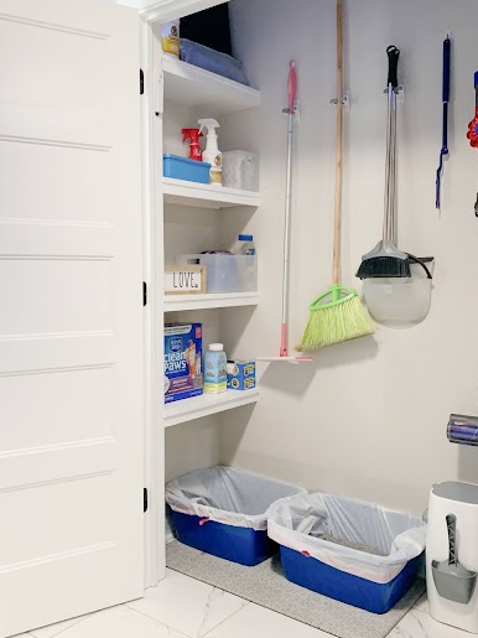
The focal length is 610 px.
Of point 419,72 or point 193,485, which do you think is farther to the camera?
point 193,485

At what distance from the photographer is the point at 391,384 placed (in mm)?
2368

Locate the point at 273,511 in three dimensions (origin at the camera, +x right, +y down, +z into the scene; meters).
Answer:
(0.13, 0.71, 2.29)

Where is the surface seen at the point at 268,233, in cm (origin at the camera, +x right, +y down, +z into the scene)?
(13, -37, 267)

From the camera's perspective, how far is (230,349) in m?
2.84

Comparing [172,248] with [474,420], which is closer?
[474,420]

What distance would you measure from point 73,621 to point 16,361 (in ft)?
2.83

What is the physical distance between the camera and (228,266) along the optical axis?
2.59 m

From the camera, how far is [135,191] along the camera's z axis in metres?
2.03

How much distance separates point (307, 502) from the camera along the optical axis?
2.46m

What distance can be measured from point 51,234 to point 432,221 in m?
1.32

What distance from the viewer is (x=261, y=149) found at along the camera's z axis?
266 cm

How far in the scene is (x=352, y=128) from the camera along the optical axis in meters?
2.39

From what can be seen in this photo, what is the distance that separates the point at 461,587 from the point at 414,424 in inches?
23.2

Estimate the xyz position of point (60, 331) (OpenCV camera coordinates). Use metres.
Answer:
(-0.56, 0.04, 1.92)

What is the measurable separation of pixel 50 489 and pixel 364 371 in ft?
4.07

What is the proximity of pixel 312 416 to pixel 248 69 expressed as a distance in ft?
5.01

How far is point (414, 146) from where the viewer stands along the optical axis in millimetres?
2244

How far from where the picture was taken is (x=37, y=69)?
6.00ft

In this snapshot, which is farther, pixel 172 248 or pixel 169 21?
pixel 172 248

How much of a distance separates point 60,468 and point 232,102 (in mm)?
1635

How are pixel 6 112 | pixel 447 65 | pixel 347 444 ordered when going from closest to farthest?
pixel 6 112
pixel 447 65
pixel 347 444

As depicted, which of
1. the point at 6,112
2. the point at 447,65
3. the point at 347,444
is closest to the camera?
the point at 6,112
